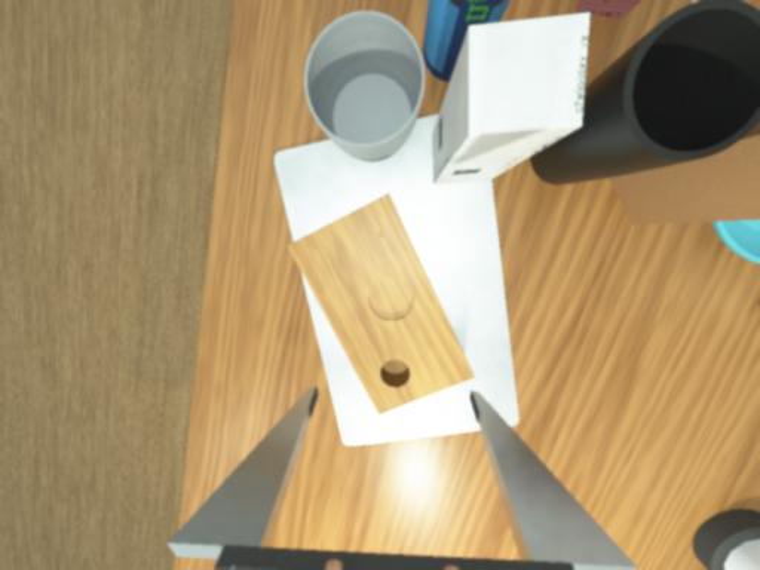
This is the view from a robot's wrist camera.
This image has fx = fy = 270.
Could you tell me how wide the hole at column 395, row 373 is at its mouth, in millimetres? 28 mm
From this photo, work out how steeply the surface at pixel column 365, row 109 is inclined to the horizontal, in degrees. 0°
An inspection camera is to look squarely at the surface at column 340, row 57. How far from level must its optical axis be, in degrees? 4°
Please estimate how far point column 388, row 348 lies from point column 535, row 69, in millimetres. 209 mm
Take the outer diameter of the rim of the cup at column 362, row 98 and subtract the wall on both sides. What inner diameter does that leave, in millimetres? 80 mm
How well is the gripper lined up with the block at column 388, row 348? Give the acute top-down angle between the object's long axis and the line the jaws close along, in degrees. 64°
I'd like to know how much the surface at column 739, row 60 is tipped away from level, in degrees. 89°
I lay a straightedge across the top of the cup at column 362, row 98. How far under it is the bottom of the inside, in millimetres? 60 mm
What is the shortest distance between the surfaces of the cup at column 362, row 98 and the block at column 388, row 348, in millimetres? 30 mm
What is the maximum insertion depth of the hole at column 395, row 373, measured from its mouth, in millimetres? 26 mm
